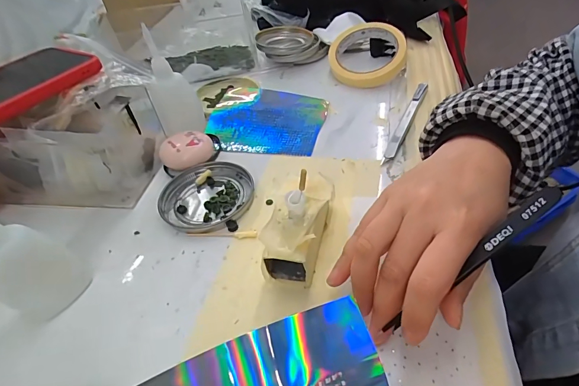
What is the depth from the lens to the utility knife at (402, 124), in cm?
37.5
